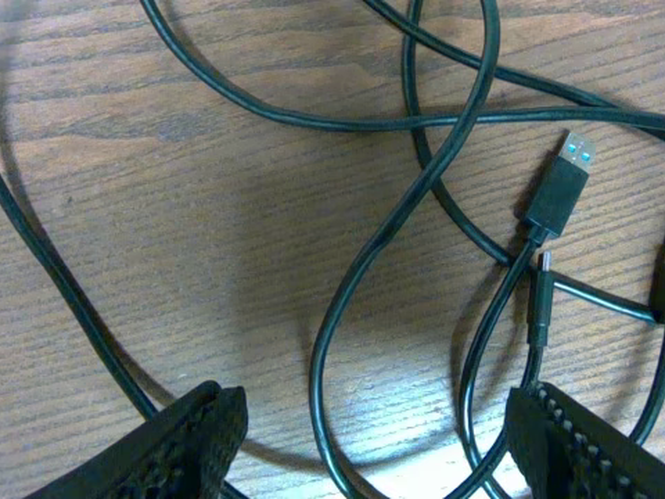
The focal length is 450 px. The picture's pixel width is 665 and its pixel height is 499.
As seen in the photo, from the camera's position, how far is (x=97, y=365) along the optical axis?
0.167 metres

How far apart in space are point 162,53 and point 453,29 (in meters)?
0.112

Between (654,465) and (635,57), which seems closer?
(654,465)

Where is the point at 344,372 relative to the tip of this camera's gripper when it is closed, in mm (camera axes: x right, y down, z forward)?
(-4, 10, 65)

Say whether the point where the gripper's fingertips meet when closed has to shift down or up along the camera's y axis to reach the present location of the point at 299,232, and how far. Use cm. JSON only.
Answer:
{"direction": "up", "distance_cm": 4.0}

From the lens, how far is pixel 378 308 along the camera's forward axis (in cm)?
16.1

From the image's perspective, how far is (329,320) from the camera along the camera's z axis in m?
0.158

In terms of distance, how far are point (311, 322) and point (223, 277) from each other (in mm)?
35

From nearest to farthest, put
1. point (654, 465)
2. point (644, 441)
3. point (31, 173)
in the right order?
point (654, 465)
point (644, 441)
point (31, 173)

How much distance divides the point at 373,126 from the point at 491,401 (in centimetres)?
10.8

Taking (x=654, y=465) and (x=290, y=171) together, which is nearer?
(x=654, y=465)

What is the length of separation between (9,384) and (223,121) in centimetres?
12.0

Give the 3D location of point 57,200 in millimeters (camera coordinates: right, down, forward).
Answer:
(-100, -18, 174)

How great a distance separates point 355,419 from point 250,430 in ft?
0.121

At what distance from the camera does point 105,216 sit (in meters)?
0.172

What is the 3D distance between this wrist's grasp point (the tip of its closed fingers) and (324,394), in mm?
68

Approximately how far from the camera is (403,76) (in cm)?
16.8

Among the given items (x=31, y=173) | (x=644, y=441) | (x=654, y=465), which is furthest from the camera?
(x=31, y=173)

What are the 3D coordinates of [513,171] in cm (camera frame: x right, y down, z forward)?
(6.8, -2.9, 16.3)

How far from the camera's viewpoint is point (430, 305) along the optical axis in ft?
0.524

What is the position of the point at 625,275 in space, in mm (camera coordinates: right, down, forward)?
(108, 10, 155)

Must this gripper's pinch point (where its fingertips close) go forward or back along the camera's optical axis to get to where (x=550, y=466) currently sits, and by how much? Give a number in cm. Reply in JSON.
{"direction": "back", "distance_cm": 2.7}

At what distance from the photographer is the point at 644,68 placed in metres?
0.163

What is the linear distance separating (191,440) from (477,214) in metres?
0.124

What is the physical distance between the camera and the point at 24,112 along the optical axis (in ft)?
0.587

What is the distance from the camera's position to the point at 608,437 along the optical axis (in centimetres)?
6.4

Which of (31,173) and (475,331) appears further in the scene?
(31,173)
